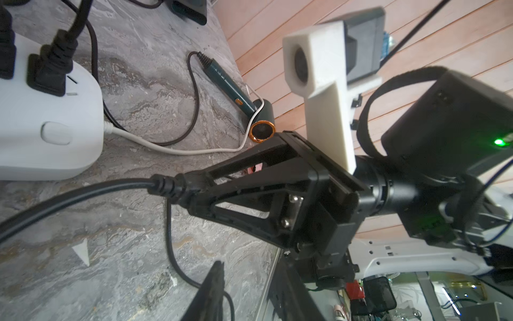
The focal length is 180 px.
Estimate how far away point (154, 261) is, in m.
0.188
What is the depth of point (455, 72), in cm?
11.3
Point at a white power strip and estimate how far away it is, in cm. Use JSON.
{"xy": [50, 127], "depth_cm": 12.9}
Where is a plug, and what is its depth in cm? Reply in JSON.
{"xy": [50, 65], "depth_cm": 12.4}
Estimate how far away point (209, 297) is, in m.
0.068
